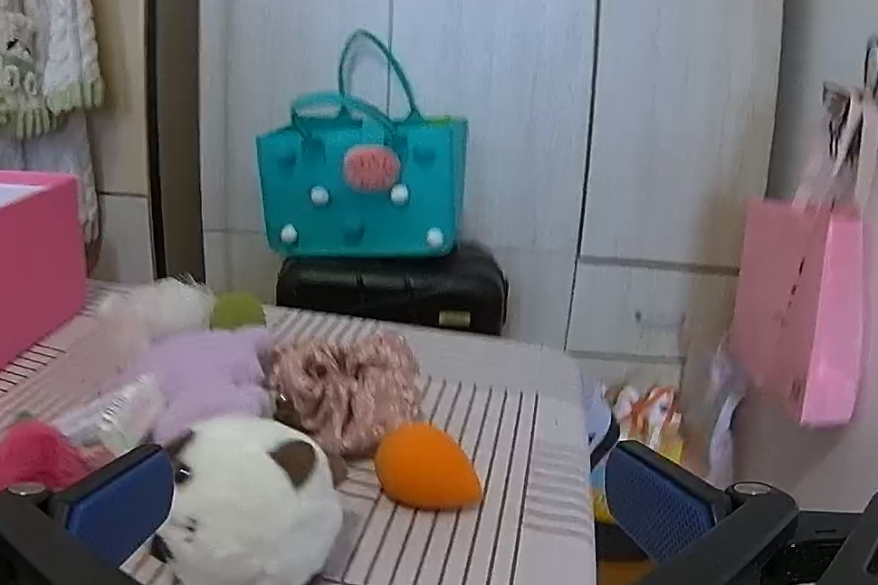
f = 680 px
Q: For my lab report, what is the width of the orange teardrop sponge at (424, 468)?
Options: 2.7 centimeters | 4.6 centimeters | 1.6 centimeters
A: 4.6 centimeters
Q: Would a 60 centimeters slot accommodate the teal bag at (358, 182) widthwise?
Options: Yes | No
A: Yes
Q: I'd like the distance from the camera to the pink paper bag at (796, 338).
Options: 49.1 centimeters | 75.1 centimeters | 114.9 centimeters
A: 75.1 centimeters
